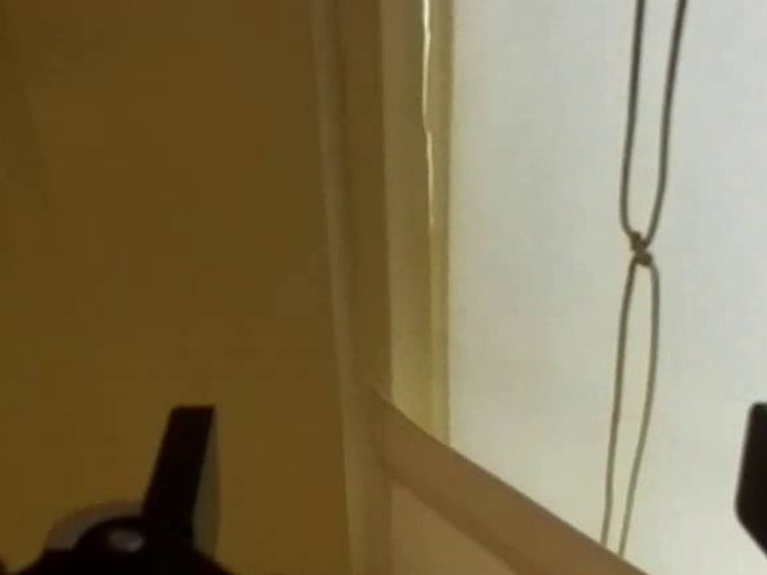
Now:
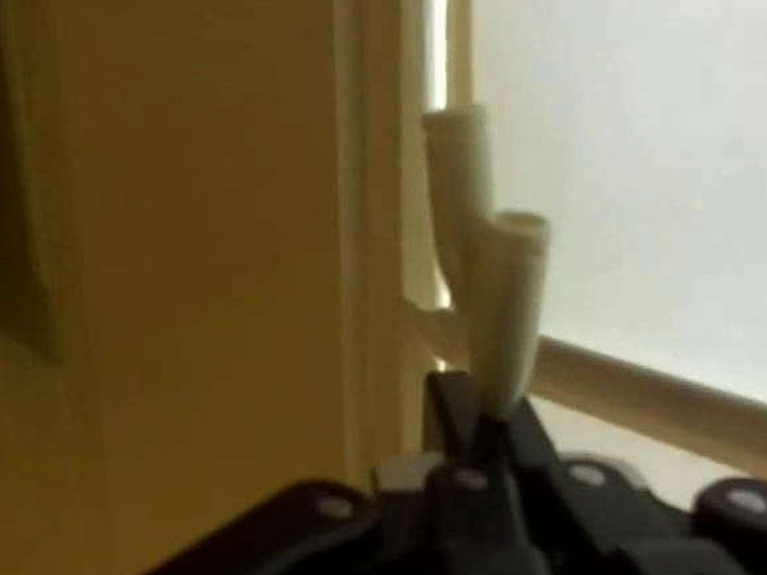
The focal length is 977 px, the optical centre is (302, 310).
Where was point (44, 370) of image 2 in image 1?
out of view
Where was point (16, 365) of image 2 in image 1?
out of view
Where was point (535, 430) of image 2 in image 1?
on the gripper
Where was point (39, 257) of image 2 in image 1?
out of view
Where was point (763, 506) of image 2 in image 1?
on the gripper
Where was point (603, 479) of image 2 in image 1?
on the gripper
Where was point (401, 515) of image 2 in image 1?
on the gripper
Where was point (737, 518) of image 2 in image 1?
on the gripper
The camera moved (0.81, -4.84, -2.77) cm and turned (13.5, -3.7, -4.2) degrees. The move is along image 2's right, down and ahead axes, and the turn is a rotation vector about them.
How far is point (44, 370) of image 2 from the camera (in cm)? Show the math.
Match in image 1: out of view, so can't triangulate
Depth ≈ 47.9 cm
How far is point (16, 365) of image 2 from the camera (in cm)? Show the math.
Match in image 1: out of view, so can't triangulate
Depth ≈ 50.9 cm
